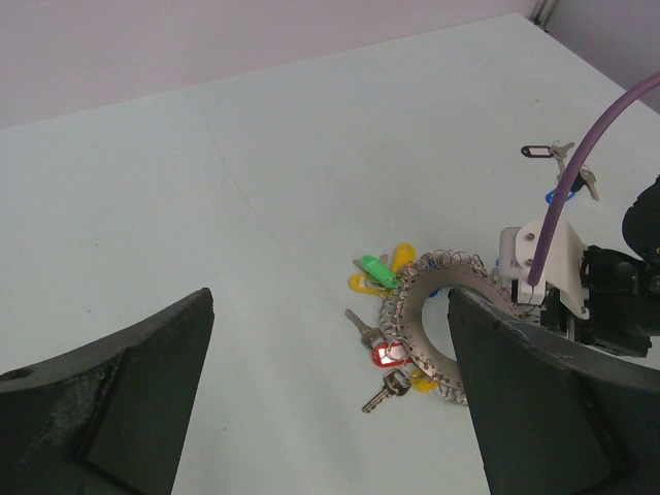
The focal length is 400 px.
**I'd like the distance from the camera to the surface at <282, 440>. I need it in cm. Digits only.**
35.0

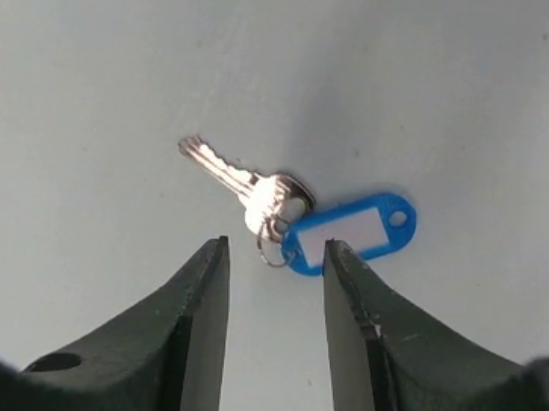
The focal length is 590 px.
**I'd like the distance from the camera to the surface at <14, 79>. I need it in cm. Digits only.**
21.4

